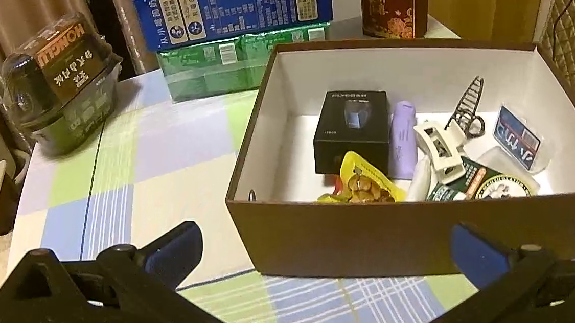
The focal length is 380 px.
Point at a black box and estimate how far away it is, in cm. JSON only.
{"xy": [352, 122], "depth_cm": 42.3}
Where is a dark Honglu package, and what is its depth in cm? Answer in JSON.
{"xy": [63, 75], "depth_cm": 44.5}
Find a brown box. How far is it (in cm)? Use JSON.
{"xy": [290, 235], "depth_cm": 30.0}
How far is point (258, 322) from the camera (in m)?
0.32
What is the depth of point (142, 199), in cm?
43.7
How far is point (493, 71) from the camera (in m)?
0.46
